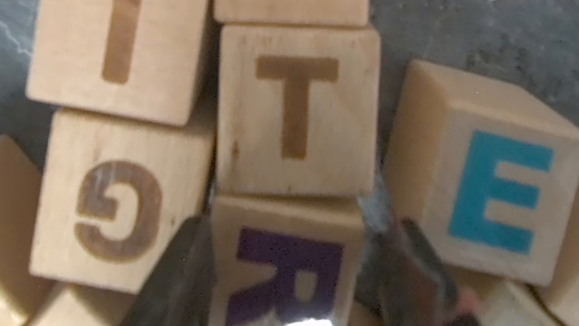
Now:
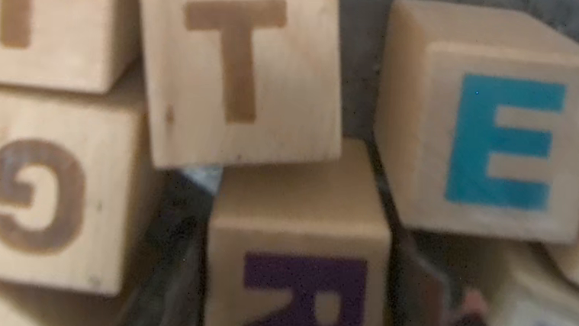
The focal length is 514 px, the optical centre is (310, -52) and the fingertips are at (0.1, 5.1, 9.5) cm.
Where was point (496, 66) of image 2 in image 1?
[499, 127]
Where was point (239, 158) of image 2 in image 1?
[290, 189]
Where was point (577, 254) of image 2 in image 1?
[557, 293]
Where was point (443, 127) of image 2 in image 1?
[452, 173]
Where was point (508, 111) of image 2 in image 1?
[505, 166]
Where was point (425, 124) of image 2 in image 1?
[438, 169]
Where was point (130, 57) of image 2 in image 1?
[202, 96]
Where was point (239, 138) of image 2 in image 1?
[291, 172]
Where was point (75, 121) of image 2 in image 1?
[158, 148]
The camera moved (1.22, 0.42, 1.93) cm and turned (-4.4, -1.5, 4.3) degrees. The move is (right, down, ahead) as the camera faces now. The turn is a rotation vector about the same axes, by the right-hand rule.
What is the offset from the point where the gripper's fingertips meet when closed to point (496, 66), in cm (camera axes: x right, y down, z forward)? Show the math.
In image 1: (499, 127)
Lens distortion: small
With the camera's turn undone = (499, 127) rotated by (4.4, 1.5, -4.3) degrees = (521, 71)
Parallax in x = 521 - 496 = 25 px
Pixels from centre = 521 - 310 = 211 px
Depth = (focal length * move right - pixels from centre * move ahead) / parallax = (514 * 1.22 - 211 * 1.93) / 25 = (627.08 - 407.23) / 25 = 219.85 / 25 = 8.8 cm
Right of the camera = (x - centre x) * depth / focal length = (496 - 310) * 8.8 / 514 = 3.2 cm
Down from the camera = (y - centre y) * depth / focal length = (66 - (-52)) * 8.8 / 514 = 2.0 cm
Offset = (right, down, depth) - fingertips = (3.2, 2.0, 8.8) - (0.1, 5.1, 9.5) = (3.1, -3.1, -0.7) cm
Between the fingers? no
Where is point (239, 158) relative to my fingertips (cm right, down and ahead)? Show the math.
In image 1: (290, 189)
Lens distortion: small
With the camera's turn undone = (290, 189) rotated by (4.4, 1.5, -4.3) degrees = (320, 143)
Parallax in x = 320 - 239 = 81 px
Pixels from centre = 320 - 310 = 10 px
Depth = (focal length * move right - pixels from centre * move ahead) / parallax = (514 * 1.22 - 10 * 1.93) / 81 = (627.08 - 19.3) / 81 = 607.78 / 81 = 7.5 cm
Right of the camera ≈ -1.0 cm
Down from the camera ≈ 2.9 cm
Offset = (right, down, depth) - fingertips = (-1.0, 2.9, 7.5) - (0.1, 5.1, 9.5) = (-1.1, -2.2, -2.0) cm
Between the fingers? no
